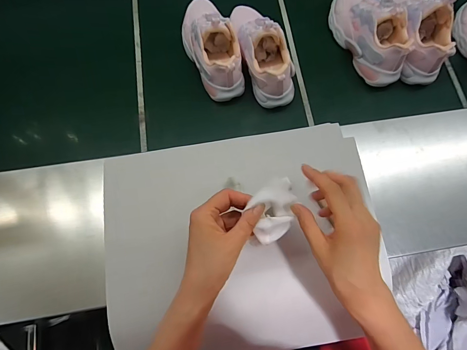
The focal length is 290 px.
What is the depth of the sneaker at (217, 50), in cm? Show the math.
Edges: (193, 0), (232, 99)
Real size across the view: about 20.0 cm
Size in the image = sqrt((232 - 193)^2 + (99 - 0)^2) = 106 px
Depth = focal length * real size / size in the image = 290 * 20.0 / 106 = 54.7 cm
